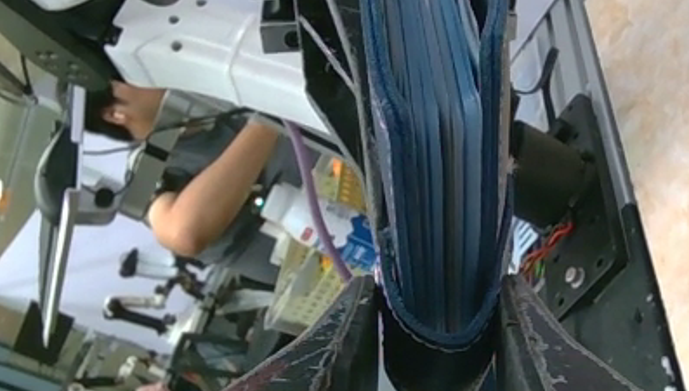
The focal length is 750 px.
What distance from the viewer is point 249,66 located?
19.15 inches

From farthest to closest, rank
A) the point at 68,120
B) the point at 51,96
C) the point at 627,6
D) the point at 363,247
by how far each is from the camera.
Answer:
the point at 51,96 → the point at 363,247 → the point at 68,120 → the point at 627,6

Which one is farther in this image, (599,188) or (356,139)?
(599,188)

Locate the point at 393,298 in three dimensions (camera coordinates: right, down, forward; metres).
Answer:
(0.008, 0.017, 0.126)

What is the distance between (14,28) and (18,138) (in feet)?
10.35

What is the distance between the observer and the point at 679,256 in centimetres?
38.7

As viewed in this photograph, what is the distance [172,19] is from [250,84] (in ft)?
0.22

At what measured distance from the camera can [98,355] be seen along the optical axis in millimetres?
3342

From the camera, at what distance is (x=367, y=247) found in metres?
0.87

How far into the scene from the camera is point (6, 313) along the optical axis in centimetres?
393.1

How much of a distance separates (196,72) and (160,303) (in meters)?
2.53

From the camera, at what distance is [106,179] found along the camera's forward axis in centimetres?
90.2

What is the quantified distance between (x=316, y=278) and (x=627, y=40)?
0.53m

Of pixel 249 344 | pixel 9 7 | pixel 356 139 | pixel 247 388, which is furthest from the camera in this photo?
pixel 249 344

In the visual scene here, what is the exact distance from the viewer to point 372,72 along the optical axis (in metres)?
0.12

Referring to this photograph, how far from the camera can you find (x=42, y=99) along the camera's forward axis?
953mm

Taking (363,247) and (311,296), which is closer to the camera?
(363,247)

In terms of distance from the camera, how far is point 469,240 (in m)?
0.12

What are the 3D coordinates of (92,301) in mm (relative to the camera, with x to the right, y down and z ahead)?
(-971, 414, 3127)

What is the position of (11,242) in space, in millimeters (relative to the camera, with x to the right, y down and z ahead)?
(-1474, 208, 3621)

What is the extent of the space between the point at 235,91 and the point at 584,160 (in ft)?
0.79

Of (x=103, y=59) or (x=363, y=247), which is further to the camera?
(x=363, y=247)

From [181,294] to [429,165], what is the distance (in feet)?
9.90
